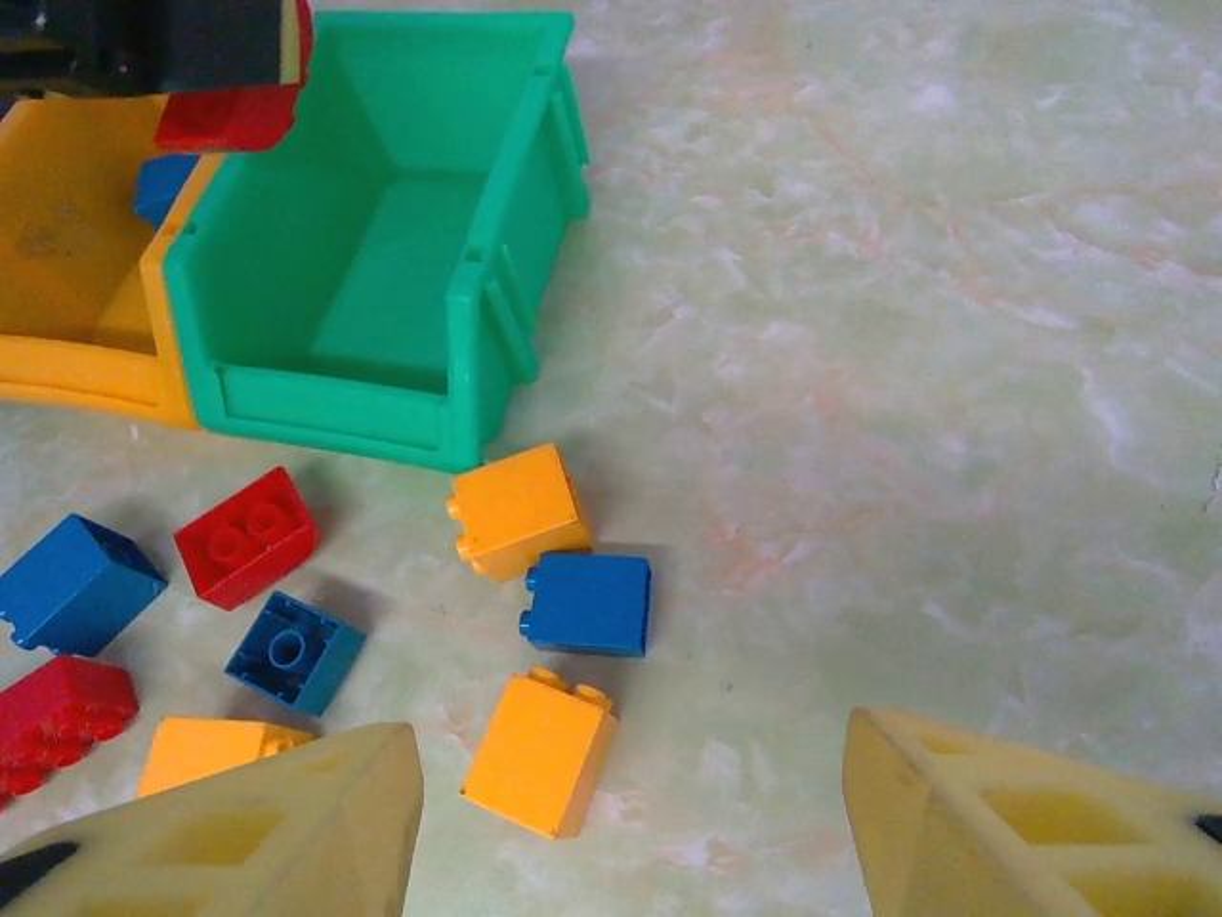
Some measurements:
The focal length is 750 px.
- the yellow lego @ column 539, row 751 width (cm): 4
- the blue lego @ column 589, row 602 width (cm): 4
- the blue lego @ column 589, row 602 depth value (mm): 252
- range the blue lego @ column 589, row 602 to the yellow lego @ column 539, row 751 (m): 0.05
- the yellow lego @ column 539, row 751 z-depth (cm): 22
